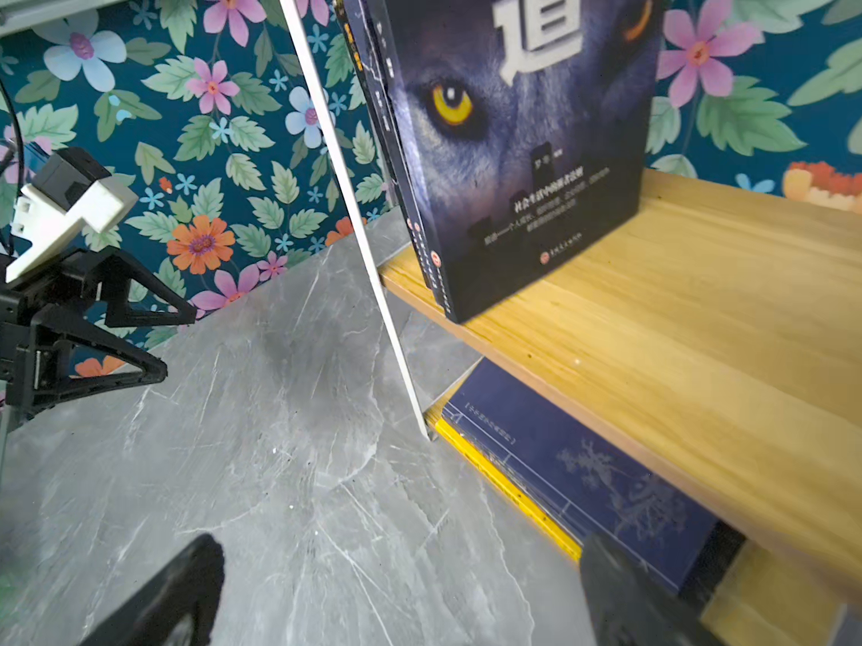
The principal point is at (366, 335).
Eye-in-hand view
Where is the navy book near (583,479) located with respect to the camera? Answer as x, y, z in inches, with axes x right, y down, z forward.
(5.2, 3.9, 10.7)

